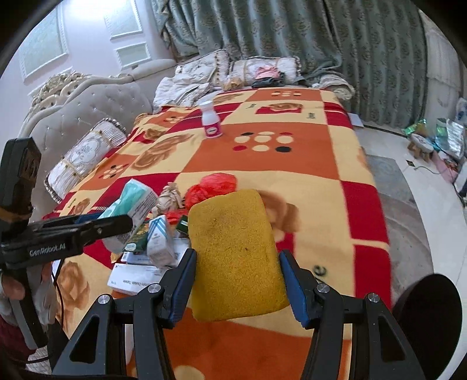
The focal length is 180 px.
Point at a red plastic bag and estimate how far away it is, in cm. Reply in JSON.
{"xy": [218, 184], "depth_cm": 26.2}
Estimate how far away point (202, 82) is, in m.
1.42
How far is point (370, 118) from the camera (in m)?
1.39
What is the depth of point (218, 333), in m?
0.17
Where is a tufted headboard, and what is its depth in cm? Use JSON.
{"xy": [114, 93], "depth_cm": 97.2}
